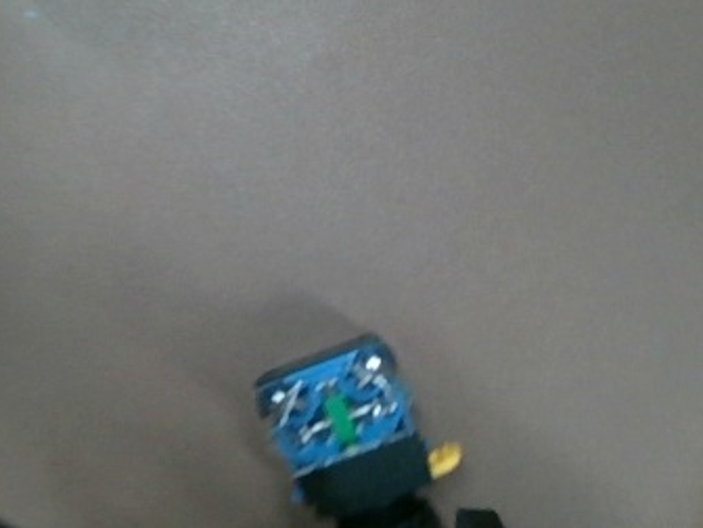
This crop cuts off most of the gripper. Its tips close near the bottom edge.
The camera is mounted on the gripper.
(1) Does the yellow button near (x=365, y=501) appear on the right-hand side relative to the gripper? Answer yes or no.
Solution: yes
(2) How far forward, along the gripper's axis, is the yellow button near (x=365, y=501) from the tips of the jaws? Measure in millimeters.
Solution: 29 mm
